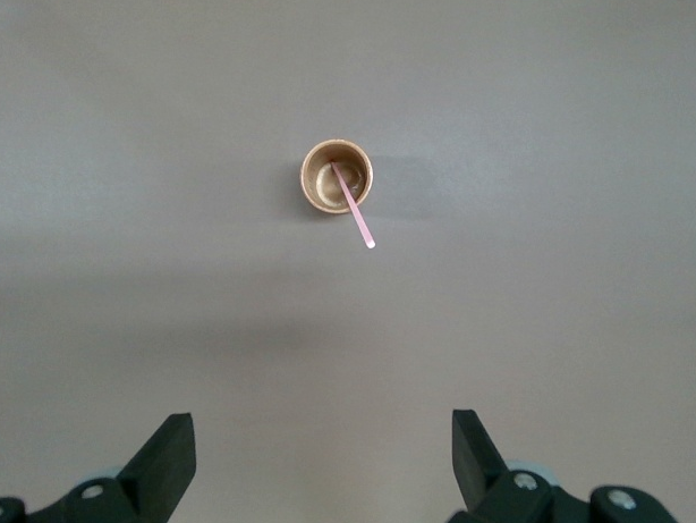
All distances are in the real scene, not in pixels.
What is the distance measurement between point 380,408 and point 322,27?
1.787ft

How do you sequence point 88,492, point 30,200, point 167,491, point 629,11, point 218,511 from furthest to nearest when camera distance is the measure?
point 218,511 → point 30,200 → point 629,11 → point 167,491 → point 88,492

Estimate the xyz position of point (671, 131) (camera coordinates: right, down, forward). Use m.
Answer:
(0.449, -0.181, 0.596)

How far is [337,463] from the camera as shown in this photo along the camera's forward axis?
0.661 m

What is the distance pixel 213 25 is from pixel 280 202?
0.255 meters

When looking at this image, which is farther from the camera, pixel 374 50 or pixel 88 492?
pixel 374 50

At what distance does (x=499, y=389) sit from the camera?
64.4 cm

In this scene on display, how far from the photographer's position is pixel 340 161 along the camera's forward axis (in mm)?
599

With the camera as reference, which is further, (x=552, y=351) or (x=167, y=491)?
(x=552, y=351)

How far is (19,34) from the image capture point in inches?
23.50

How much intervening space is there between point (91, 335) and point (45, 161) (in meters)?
0.254

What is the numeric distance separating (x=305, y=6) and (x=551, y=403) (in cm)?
66.4

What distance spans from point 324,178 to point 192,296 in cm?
25.5

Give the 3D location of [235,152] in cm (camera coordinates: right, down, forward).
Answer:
(-15.7, -15.2, 61.0)

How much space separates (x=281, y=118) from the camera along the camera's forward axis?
60.4cm

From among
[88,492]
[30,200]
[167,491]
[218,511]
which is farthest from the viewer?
[218,511]

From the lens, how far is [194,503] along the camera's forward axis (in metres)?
0.673

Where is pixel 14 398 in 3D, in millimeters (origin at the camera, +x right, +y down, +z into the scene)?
(-497, 204, 655)

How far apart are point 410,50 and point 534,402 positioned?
0.534 metres

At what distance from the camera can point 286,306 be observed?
0.635 meters

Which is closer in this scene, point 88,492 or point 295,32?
point 88,492

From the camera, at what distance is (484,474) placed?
4.46 inches

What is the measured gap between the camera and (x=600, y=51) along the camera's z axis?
58.6 centimetres
